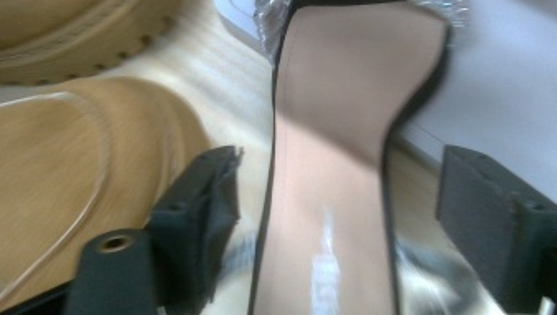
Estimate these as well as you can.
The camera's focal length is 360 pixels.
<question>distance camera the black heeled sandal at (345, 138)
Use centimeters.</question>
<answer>~14.1 cm</answer>
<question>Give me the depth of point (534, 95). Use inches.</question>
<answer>~6.5 in</answer>
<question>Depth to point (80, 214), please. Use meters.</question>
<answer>~0.136 m</answer>
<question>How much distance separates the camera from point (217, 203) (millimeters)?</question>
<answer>~84 mm</answer>
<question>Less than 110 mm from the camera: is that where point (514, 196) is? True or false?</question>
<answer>True</answer>
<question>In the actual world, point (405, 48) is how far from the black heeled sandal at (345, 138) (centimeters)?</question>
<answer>~4.8 cm</answer>
